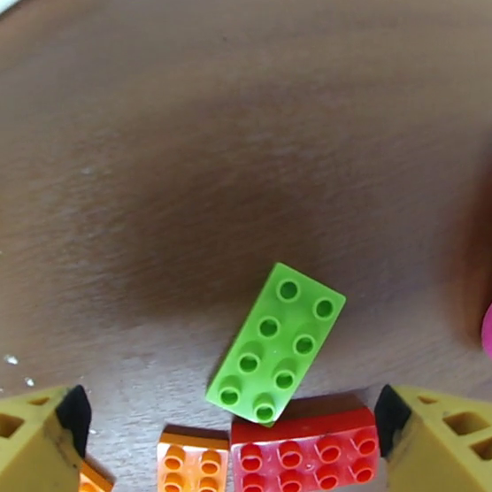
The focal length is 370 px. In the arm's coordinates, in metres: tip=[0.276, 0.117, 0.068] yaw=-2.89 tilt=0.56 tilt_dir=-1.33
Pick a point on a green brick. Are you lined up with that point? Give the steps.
Green brick: pixel (276, 343)
Where the gripper would land: (247, 366)
Gap right in the image ≈ 0.011 m
Gap up in the image ≈ 0.008 m
Image right, in the arm's axes = (cos(yaw), sin(yaw)) = (cos(-2.89), sin(-2.89)) = (-0.969, -0.249)
Image up, in the arm's axes = (-sin(yaw), cos(yaw)) = (0.249, -0.969)
Move = gap right × image right + gap up × image up = 0.011 × (-0.969, -0.249) + 0.008 × (0.249, -0.969) = (-0.009, -0.010) m
New position = tip + move = (0.276, 0.117) + (-0.009, -0.010) = (0.267, 0.107) m
Length of the move = √((-0.009)² + (-0.010)²) = 0.013 m
Lined up (within 0.02 m)? 0.013 < 0.02, so yes
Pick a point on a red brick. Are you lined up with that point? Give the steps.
Red brick: pixel (303, 454)
Where the gripper would land: (247, 366)
Gap right in the image ≈ 0.023 m
Gap up in the image ≈ -0.040 m
Image right, in the arm's axes = (cos(yaw), sin(yaw)) = (cos(-2.89), sin(-2.89)) = (-0.969, -0.249)
Image up, in the arm's axes = (-sin(yaw), cos(yaw)) = (0.249, -0.969)
Move = gap right × image right + gap up × image up = 0.023 × (-0.969, -0.249) + (-0.040) × (0.249, -0.969) = (-0.032, 0.033) m
New position = tip + move = (0.276, 0.117) + (-0.032, 0.033) = (0.244, 0.150) m
Length of the move = √((-0.032)² + 0.033²) = 0.046 m
Lined up (within 0.02 m)? 0.046 ≥ 0.02, so no
